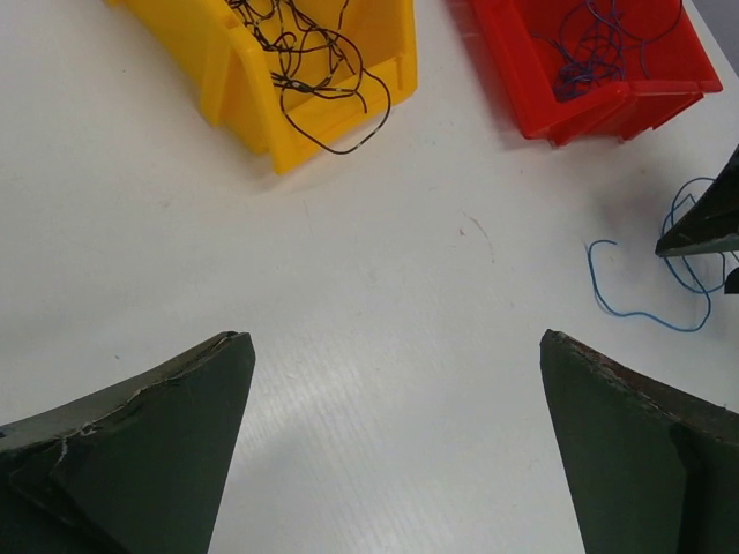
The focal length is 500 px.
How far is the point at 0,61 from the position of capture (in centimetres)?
25.8

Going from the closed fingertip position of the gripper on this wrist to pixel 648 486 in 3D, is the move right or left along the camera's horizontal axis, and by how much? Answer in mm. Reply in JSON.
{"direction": "right", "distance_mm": 40}

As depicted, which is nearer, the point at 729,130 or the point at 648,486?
the point at 648,486

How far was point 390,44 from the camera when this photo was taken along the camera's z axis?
0.30 m

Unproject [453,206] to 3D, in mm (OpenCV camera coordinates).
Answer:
(57, -48, 337)

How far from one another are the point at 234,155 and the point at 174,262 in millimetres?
73

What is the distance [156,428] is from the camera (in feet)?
0.31

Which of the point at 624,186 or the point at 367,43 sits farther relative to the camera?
the point at 624,186

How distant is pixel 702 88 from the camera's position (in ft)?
1.21

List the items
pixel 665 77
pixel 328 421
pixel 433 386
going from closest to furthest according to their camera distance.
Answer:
pixel 328 421 < pixel 433 386 < pixel 665 77

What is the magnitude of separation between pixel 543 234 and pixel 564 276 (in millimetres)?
34

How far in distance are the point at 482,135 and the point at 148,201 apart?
0.23m

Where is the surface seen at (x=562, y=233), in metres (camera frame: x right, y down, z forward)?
(0.146, -0.032, 0.369)

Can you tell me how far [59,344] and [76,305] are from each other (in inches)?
0.74

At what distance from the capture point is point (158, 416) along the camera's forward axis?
0.313 ft

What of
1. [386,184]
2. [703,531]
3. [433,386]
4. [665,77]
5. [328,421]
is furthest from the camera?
[665,77]

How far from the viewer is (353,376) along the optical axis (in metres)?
0.27

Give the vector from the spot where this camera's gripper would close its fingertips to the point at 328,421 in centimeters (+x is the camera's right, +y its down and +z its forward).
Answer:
(-2.9, 5.5, 11.2)

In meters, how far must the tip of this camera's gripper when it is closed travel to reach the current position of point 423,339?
0.15

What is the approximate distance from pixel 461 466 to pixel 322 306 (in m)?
0.12

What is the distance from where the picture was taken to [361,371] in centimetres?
27.7

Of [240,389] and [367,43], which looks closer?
[240,389]

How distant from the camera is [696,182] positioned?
1.508 feet

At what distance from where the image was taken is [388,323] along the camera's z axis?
0.29 meters

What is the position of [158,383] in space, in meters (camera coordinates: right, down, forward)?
(-0.042, 0.021, 0.102)

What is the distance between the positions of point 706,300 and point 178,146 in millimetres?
424

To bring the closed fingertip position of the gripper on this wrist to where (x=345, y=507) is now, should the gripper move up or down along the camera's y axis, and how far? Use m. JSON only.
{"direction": "down", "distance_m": 0.095}
